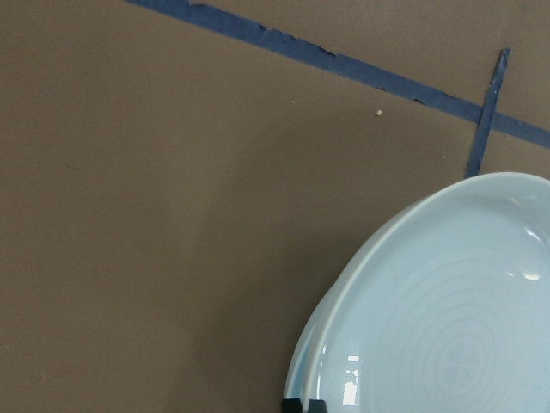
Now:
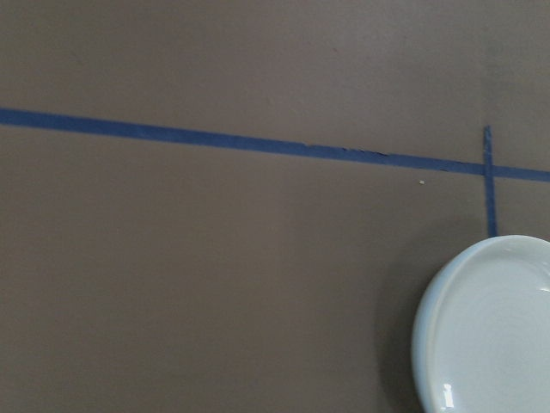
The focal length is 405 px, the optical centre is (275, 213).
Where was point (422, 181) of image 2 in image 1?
[379, 112]
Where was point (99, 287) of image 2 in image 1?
out of view
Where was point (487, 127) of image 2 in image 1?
[505, 51]
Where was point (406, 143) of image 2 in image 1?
[372, 43]
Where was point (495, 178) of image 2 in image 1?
[492, 132]
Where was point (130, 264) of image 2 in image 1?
out of view
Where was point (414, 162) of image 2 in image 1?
[377, 77]
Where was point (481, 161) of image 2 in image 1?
[481, 101]
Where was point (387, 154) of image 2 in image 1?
[335, 53]
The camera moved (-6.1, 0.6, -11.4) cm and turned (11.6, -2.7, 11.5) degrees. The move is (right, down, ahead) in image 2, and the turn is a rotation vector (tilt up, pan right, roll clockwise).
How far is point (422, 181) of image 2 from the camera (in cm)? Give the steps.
In image 1: (379, 112)
Lens distortion: small
Without the rotation = (379, 112) rotated by (-11.6, 2.7, -11.5) degrees = (382, 175)
Parallax in x = 382 - 422 = -40 px
Pixels from centre = 382 - 275 = 107 px
Depth = (focal length * move right - pixels from centre * move ahead) / parallax = (405 * (-6.1) - 107 * (-11.4)) / (-40) = (-2470.5 - (-1219.8)) / (-40) = -1250.7 / (-40) = 31.3 cm
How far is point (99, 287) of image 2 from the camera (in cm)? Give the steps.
In image 1: out of view, so can't triangulate
Estimated depth: about 24.4 cm
